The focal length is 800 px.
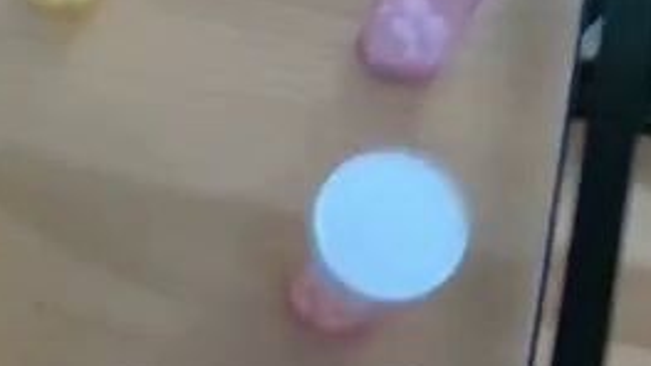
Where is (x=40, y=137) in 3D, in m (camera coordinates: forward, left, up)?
(0.202, 0.074, 0.012)

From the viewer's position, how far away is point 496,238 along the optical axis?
0.687ft

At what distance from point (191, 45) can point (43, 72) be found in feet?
0.13

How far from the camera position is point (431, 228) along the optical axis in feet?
0.46

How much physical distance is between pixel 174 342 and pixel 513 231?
0.293 feet

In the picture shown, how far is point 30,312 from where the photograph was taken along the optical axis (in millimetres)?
185

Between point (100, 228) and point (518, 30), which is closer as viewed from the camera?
point (100, 228)

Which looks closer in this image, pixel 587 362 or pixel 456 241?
pixel 456 241

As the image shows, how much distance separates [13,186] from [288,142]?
7.2cm

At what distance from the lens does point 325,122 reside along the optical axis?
0.21 meters

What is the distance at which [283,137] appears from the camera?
0.21 metres

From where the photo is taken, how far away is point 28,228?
0.631ft

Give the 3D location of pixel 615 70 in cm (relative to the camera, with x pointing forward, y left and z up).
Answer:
(19.0, -6.2, 2.4)

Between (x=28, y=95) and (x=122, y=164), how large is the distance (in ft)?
0.10

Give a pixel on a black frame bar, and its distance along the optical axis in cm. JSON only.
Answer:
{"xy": [595, 199], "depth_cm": 17.9}

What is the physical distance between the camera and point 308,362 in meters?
0.19

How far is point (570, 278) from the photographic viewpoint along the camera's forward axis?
0.567 ft
